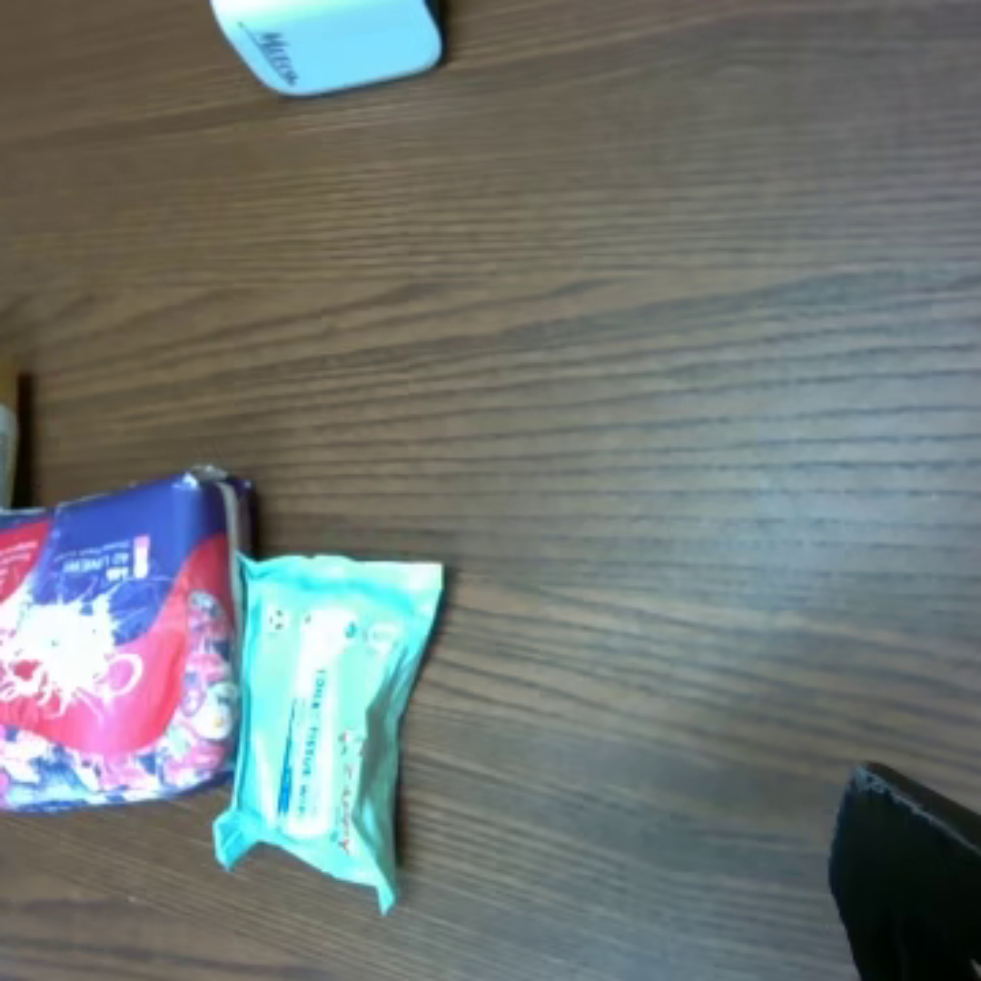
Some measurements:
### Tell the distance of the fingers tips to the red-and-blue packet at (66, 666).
~28.0 cm

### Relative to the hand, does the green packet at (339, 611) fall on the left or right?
left

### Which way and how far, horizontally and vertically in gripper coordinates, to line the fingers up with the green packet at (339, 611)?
left 2.5 cm, then down 11.5 cm

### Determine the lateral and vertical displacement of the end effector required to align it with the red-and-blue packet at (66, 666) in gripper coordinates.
left 13.1 cm, then down 13.4 cm

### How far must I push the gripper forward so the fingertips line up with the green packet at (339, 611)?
~22.0 cm

